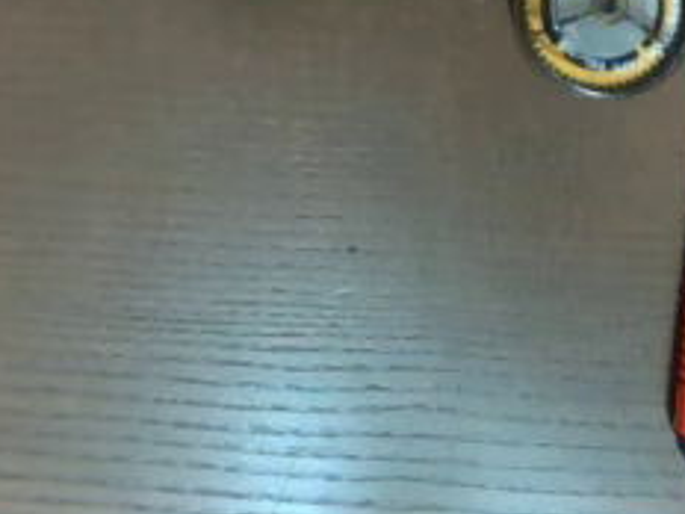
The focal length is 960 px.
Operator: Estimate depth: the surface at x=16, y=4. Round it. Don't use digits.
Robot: ten inches
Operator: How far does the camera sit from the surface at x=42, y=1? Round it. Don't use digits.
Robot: ten inches
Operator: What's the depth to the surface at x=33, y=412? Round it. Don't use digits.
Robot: eleven inches
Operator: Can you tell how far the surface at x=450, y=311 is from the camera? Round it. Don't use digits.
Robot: ten inches
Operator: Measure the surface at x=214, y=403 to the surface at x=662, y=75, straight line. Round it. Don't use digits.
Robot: six inches
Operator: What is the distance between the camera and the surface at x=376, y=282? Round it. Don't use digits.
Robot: ten inches
